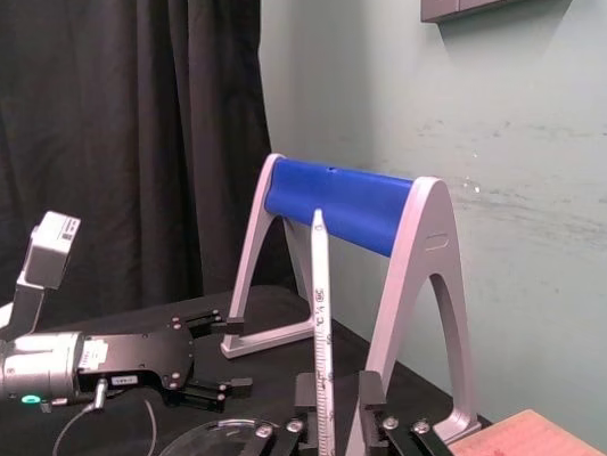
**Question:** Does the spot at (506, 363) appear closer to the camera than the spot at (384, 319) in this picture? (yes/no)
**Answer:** no

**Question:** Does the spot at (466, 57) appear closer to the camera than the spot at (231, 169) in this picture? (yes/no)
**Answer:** yes

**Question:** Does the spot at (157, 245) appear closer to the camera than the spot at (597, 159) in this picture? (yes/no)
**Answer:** no

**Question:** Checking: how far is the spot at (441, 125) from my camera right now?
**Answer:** 82.4 cm

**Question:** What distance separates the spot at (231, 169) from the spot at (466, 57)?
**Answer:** 52.9 cm

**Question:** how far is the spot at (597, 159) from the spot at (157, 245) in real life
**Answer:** 90.7 cm

